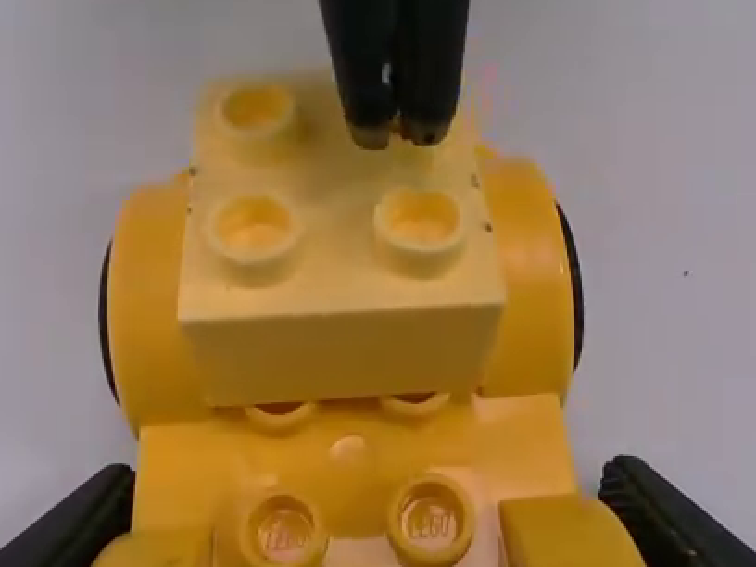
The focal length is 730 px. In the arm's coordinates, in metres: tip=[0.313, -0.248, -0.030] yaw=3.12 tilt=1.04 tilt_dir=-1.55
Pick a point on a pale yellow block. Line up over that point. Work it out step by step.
Pale yellow block: at (340, 343)
Spot straight below the gripper: (371, 503)
Error right in the picture ~ -0.001 m
Error up in the picture ~ 0.008 m
Picture right, in the arm's axes = (cos(yaw), sin(yaw)) = (cos(3.12), sin(3.12)) = (-1.000, 0.022)
Picture up, in the arm's axes = (-sin(yaw), cos(yaw)) = (-0.022, -1.000)
Move = error right * picture right + error up * picture up = -0.001 * (-1.000, 0.022) + 0.008 * (-0.022, -1.000) = (0.001, -0.008) m
Target = tip + move = (0.313, -0.248) + (0.001, -0.008) = (0.314, -0.256) m
Length of the move = sqrt(0.001**2 + (-0.008)**2) = 0.008 m
Lined up already (within 0.02 m)? 0.008 < 0.02, so yes
